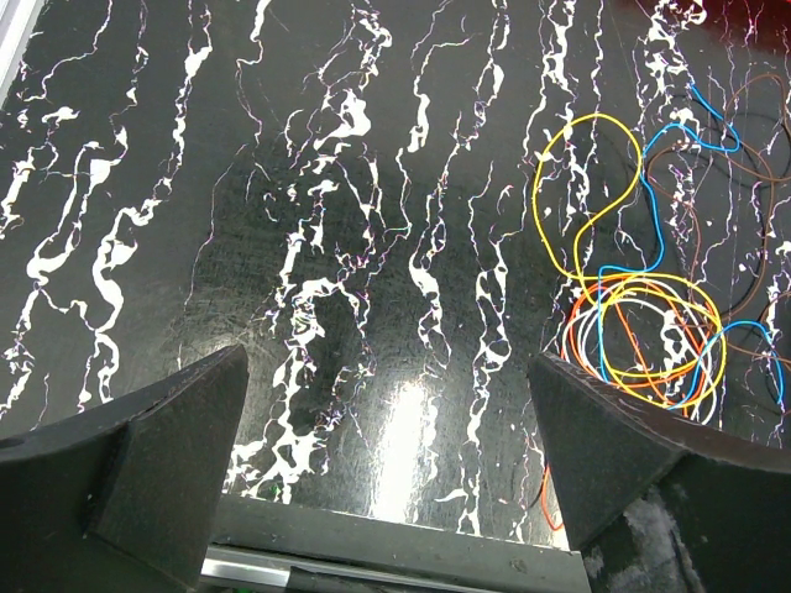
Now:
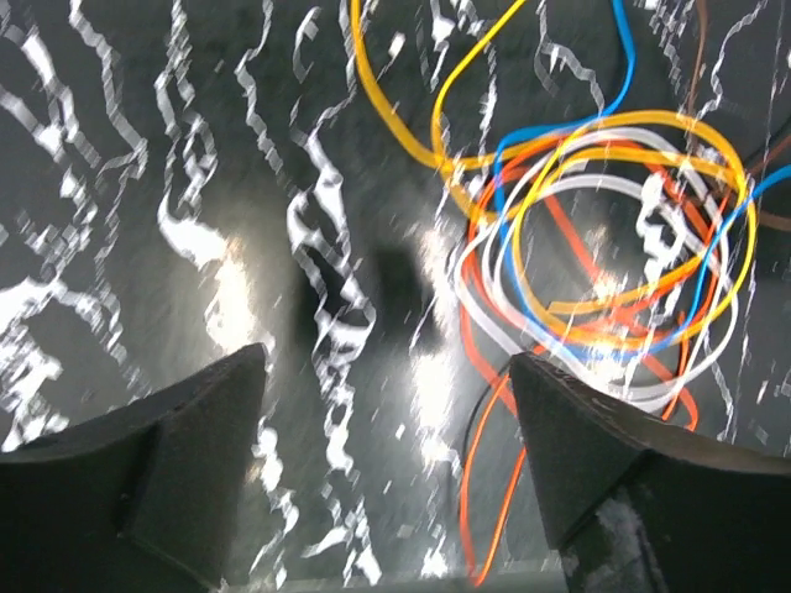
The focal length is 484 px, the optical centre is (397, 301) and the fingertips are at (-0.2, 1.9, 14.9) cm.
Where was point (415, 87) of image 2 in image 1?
[554, 232]
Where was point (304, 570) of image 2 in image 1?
[434, 511]
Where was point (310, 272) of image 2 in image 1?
[482, 313]
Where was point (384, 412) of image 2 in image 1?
[505, 412]
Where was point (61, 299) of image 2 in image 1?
[343, 291]
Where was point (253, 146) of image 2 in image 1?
[468, 239]
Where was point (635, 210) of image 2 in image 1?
[660, 326]
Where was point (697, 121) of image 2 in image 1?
[694, 286]
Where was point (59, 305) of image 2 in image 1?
[341, 295]
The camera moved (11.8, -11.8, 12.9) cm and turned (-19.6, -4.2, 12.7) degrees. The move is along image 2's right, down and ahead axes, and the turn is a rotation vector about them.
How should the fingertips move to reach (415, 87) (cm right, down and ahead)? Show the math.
Match in image 1: (554, 232)
Lens distortion: small
Without the rotation = (554, 232) rotated by (19.6, 4.2, -12.7) degrees = (576, -2)
Parallax in x = 576 - 415 = 161 px
Pixels from centre = 576 - 397 = 179 px
Depth = (focal length * move right - pixels from centre * move ahead) / parallax = (484 * 11.8 - 179 * 12.9) / 161 = (5711.2 - 2309.1) / 161 = 3402.1 / 161 = 21.1 cm
Right of the camera = (x - centre x) * depth / focal length = (415 - 397) * 21.1 / 484 = 0.8 cm
Down from the camera = (y - centre y) * depth / focal length = (87 - 301) * 21.1 / 484 = -9.3 cm
From the fingertips = (right, down, depth) - fingertips = (0.8, -9.3, 21.1) - (-0.2, 1.9, 14.9) = (1.0, -11.2, 6.2) cm
Would closing now pinch that exact spot? no
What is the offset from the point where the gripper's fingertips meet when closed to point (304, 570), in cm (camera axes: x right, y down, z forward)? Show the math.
Match in image 1: (434, 511)
Lens distortion: small
Without the rotation = (434, 511) rotated by (19.6, 4.2, -12.7) degrees = (490, 320)
Parallax in y = 320 - 570 = -250 px
Pixels from centre = 320 - 301 = 19 px
Depth = (focal length * move down - pixels from centre * move ahead) / parallax = (484 * (-11.8) - 19 * 12.9) / (-250) = (-5711.2 - 245.1) / (-250) = -5956.3 / (-250) = 23.8 cm
Right of the camera ≈ -4.6 cm
Down from the camera ≈ 13.4 cm
From the fingertips = (right, down, depth) - fingertips = (-4.6, 13.4, 23.8) - (-0.2, 1.9, 14.9) = (-4.4, 11.5, 8.9) cm
Would closing now pinch that exact spot? no
